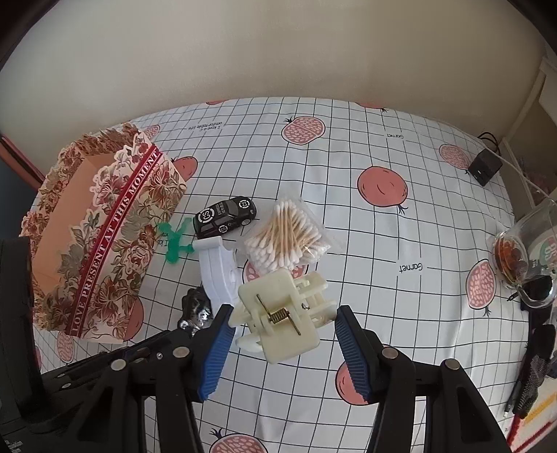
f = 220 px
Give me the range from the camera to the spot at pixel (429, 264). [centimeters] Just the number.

20.7

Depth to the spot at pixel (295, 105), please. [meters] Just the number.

0.350

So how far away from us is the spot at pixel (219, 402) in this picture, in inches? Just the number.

6.6

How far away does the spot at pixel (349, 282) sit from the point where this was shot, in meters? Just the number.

0.211

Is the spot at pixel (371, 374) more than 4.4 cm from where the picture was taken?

yep

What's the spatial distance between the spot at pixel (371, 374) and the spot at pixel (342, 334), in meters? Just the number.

0.036

